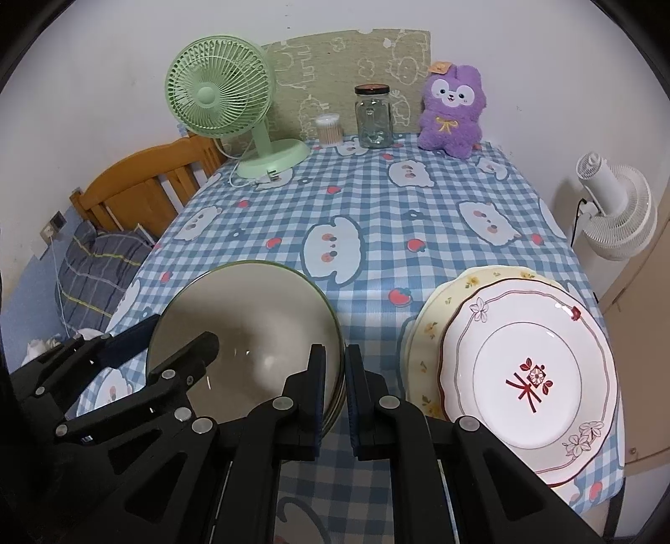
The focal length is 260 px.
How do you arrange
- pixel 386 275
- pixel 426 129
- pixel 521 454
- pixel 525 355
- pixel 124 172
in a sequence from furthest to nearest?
pixel 124 172 > pixel 426 129 > pixel 386 275 > pixel 525 355 > pixel 521 454

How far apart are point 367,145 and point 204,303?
49.5 cm

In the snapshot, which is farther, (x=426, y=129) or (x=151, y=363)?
(x=426, y=129)

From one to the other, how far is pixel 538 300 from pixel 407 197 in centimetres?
24.8

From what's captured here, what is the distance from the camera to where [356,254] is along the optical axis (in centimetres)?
30.5

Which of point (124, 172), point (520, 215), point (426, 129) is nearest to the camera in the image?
point (520, 215)

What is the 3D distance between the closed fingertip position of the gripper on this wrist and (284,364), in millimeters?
36

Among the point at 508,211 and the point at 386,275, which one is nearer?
the point at 386,275

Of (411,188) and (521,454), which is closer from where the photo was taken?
(521,454)

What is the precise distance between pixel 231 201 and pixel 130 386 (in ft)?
1.177

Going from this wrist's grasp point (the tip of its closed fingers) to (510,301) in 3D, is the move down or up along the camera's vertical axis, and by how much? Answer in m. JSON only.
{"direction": "up", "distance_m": 0.024}

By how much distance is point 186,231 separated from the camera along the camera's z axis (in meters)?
0.402

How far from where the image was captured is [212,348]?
0.444 ft

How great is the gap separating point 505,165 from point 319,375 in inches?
22.42

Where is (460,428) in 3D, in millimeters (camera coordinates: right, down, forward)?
(38, 42, 61)

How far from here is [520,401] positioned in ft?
0.484

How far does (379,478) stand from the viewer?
6.23 inches

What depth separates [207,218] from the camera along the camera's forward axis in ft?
1.360

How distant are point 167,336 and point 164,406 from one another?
0.218 ft

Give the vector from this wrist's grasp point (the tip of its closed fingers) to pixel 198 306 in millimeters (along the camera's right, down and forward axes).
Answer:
(-86, -25, 18)

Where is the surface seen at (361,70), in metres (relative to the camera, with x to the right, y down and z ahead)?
(0.063, -0.482, 0.420)

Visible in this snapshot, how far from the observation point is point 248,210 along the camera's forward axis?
41.0cm

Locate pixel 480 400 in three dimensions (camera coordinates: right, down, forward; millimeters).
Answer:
(112, 85, 158)

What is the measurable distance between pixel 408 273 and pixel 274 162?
376mm

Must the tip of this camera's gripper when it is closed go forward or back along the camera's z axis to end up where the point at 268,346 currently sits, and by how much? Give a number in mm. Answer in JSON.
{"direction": "forward", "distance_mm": 22}

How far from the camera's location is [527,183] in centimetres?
35.2

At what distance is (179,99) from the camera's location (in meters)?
0.307
